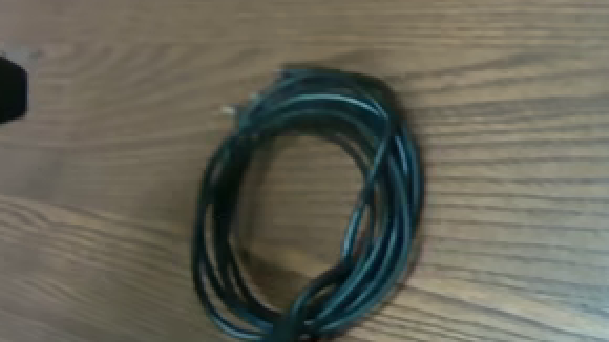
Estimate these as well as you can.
- If I'm looking through this camera, how far away is point (112,227)? Answer in millimetres. Roughly is fine.
= 472
- whats closer to the camera point (353,290) or point (603,273)
= point (603,273)
- Could you estimate how far point (187,126) is from the camera? Answer in millimetres. Roughly is fine.
= 462
- Give the 3D distance separating point (112,227) and point (9,177). Answer in millimetres. Roughly is fine.
= 129
- Estimate how far from the lens point (538,89) is. Answer in millimetres. Roughly is fine.
= 325
